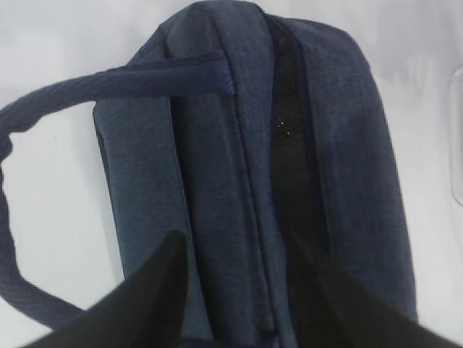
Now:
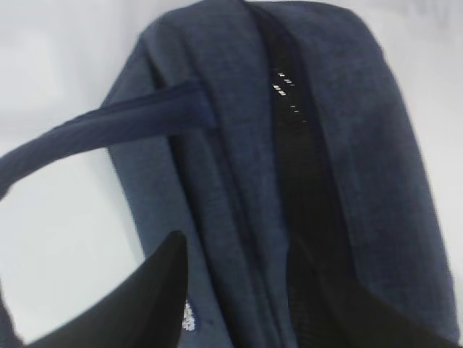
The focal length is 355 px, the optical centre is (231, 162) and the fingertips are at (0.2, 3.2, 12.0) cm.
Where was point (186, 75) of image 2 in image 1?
[211, 48]
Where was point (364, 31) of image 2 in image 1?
[355, 47]
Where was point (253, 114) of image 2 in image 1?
[260, 94]
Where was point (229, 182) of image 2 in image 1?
[238, 141]
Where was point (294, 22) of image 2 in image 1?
[301, 30]
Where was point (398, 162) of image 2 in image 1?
[374, 159]
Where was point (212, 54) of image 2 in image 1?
[235, 37]
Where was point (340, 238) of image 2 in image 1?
[319, 224]
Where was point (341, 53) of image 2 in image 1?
[335, 60]
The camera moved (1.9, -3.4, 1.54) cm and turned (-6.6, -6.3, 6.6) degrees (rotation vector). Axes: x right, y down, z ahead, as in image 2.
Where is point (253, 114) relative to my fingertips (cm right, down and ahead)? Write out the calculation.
In image 1: (260, 94)
Lens distortion: small
Without the rotation = (260, 94) rotated by (6.6, 6.3, -6.6) degrees = (290, 44)
Shift in y = 44 - 114 = -70 px
Pixels from centre = 44 - 162 = -118 px
Depth = (focal length * move down - pixels from centre * move ahead) / shift = (355 * (-3.4) - (-118) * 1.54) / (-70) = (-1207 - (-181.72)) / (-70) = -1025.28 / (-70) = 14.6 cm
Right of the camera = (x - centre x) * depth / focal length = (253 - 231) * 14.6 / 355 = 0.9 cm
Down from the camera = (y - centre y) * depth / focal length = (114 - 162) * 14.6 / 355 = -2.0 cm
Offset = (right, down, depth) - fingertips = (0.9, -2.0, 14.6) - (0.2, 3.2, 12.0) = (0.7, -5.2, 2.6) cm
Between the fingers? no
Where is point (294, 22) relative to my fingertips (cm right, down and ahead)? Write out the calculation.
In image 1: (301, 30)
Lens distortion: small
Without the rotation = (301, 30) rotated by (6.6, 6.3, -6.6) degrees = (328, -33)
Shift in y = -33 - 22 = -55 px
Pixels from centre = -33 - 162 = -195 px
Depth = (focal length * move down - pixels from centre * move ahead) / shift = (355 * (-3.4) - (-195) * 1.54) / (-55) = (-1207 - (-300.3)) / (-55) = -906.7 / (-55) = 16.5 cm
Right of the camera = (x - centre x) * depth / focal length = (294 - 231) * 16.5 / 355 = 2.9 cm
Down from the camera = (y - centre y) * depth / focal length = (22 - 162) * 16.5 / 355 = -6.5 cm
Offset = (right, down, depth) - fingertips = (2.9, -6.5, 16.5) - (0.2, 3.2, 12.0) = (2.7, -9.7, 4.5) cm
Between the fingers? no
